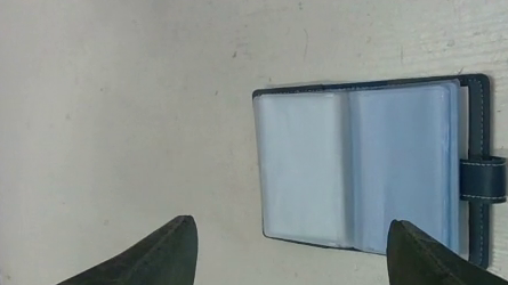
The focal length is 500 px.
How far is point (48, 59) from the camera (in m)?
0.531
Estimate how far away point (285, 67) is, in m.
0.333
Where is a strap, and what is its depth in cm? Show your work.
Location: (480, 170)
Opposite edges: (459, 179), (506, 179)
Apparent size = 506 - 459 = 47 px
True size ≈ 2.2 cm
Distance from the camera = focal length × true size / apparent size = 500 × 2.2 / 47 = 23.4 cm
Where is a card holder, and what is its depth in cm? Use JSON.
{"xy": [376, 147], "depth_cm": 28.6}
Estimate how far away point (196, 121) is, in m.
0.394
